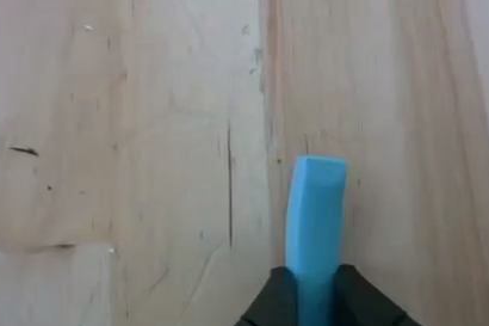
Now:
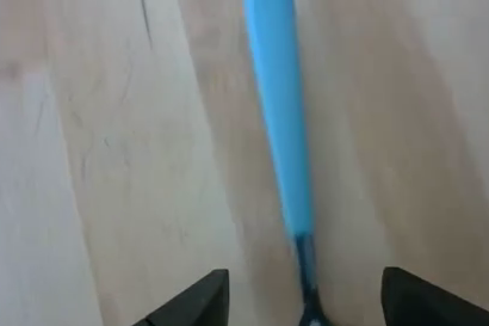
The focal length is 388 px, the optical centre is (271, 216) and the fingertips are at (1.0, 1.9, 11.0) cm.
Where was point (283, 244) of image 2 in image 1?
out of view
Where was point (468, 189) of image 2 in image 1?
out of view
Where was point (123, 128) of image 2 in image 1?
out of view
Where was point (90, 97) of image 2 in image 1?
[148, 294]
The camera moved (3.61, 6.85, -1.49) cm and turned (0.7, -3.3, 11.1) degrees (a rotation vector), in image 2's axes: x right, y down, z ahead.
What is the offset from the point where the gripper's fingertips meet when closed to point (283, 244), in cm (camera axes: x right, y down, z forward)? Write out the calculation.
Match in image 1: out of view, so can't triangulate
Estimated depth ≈ 11.9 cm
Right of the camera = (x - centre x) · depth / focal length = (283 - 271) · 11.9 / 388 = 0.4 cm
Down from the camera = (y - centre y) · depth / focal length = (244 - 216) · 11.9 / 388 = 0.9 cm
Offset = (right, down, depth) - fingertips = (0.4, 0.9, 11.9) - (1.0, 1.9, 11.0) = (-0.6, -1.0, 0.9) cm
Between the fingers? maybe
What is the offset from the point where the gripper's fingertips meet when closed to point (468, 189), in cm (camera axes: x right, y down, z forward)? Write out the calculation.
Match in image 1: out of view, so can't triangulate
Estimated depth ≈ 12.2 cm
Right of the camera = (x - centre x) · depth / focal length = (468 - 271) · 12.2 / 388 = 6.2 cm
Down from the camera = (y - centre y) · depth / focal length = (189 - 216) · 12.2 / 388 = -0.8 cm
Offset = (right, down, depth) - fingertips = (6.2, -0.8, 12.2) - (1.0, 1.9, 11.0) = (5.2, -2.7, 1.2) cm
Between the fingers? no
